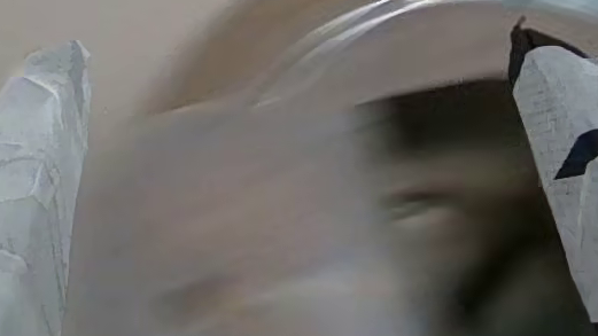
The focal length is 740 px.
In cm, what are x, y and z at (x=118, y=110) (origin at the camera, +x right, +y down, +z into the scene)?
(-7.3, -2.3, 29.5)

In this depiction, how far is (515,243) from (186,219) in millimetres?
119

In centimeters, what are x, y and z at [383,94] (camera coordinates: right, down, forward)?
(3.3, -2.9, 29.2)

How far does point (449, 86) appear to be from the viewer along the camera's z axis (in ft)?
0.971

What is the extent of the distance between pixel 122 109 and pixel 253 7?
0.233ft

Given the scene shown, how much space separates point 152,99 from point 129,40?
3.2cm

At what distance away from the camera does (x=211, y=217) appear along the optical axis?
0.891 feet

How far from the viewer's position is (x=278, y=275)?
0.264 metres

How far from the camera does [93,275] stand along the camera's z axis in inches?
10.59

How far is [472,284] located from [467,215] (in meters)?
0.026

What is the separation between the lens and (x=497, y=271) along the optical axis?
0.269 metres

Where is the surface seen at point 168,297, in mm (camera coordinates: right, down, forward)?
(-46, 45, 261)

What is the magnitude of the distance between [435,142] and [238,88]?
0.079 metres

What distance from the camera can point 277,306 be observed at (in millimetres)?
259

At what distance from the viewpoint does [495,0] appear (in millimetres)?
304

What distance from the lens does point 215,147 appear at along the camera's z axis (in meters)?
0.283

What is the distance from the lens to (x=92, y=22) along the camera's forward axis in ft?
1.029

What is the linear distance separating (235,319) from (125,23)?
0.451ft
